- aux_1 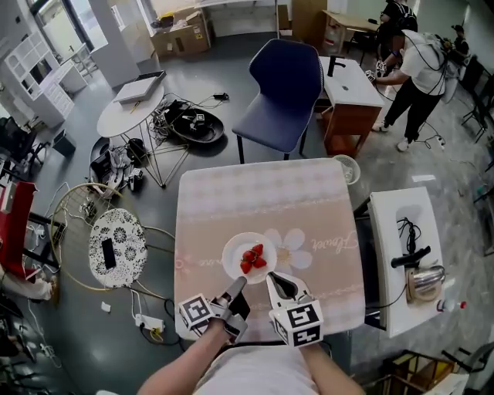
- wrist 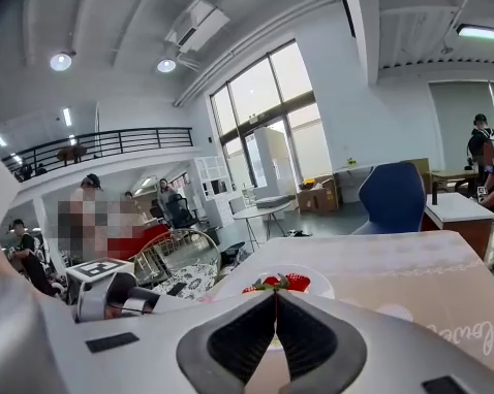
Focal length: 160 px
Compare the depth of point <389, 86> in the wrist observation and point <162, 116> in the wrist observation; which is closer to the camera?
Point <389, 86> in the wrist observation.
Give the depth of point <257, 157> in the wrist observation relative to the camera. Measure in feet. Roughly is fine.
15 feet.
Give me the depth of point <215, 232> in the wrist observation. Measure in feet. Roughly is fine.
9 feet.
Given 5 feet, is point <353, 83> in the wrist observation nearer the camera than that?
No.
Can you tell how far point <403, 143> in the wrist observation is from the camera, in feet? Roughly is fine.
7 feet.
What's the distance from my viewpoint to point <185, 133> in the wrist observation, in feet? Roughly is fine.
19 feet.
